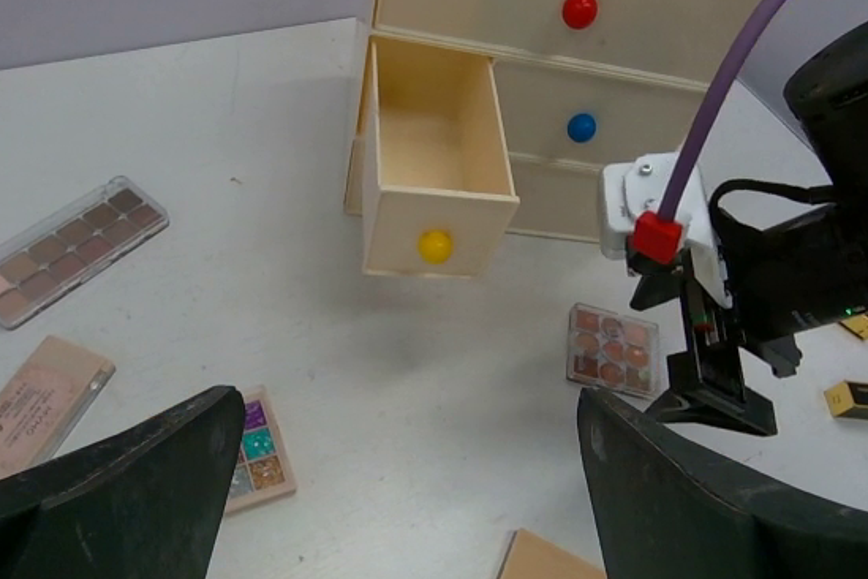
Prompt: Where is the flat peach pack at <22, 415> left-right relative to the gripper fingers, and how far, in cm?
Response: I'd say 23.1 centimeters left.

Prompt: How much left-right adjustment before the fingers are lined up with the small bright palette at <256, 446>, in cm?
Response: Something like 10.1 centimeters left.

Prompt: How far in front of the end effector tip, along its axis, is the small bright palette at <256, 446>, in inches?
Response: Roughly 4.1 inches.

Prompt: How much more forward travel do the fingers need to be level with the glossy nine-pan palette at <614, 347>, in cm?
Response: Still 21.3 centimeters.

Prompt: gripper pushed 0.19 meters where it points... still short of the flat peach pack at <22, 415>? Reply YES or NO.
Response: NO

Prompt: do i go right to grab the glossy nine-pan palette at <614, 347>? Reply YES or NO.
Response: YES

